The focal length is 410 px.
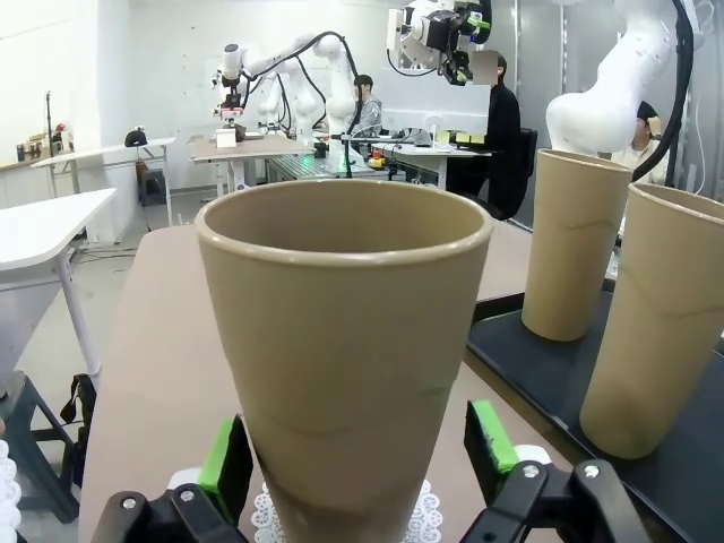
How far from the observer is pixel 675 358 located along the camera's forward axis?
16.4 cm

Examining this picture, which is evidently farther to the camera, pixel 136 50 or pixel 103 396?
pixel 136 50

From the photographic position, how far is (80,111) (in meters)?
2.626

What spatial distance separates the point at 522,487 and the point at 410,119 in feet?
7.688

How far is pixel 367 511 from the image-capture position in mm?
126

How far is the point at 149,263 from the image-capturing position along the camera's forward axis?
1.573 ft

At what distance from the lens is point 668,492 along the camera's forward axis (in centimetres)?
17.0

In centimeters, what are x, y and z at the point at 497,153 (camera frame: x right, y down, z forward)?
(91.6, -81.9, 254.6)

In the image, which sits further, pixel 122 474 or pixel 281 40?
pixel 281 40

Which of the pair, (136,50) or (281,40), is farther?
(281,40)

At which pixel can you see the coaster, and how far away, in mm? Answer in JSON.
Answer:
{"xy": [427, 526], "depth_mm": 176}

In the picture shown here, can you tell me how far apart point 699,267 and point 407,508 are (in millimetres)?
168

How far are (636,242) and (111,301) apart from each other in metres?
2.560

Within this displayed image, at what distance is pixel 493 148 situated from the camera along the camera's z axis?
8.335ft

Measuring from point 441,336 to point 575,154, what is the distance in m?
0.316

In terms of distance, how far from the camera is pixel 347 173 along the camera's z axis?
1.990 metres

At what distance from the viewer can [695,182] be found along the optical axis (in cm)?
200.7

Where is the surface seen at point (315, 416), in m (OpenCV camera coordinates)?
(-0.012, 0.036, 0.101)

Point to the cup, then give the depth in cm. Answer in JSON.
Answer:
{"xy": [345, 341], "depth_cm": 8.9}
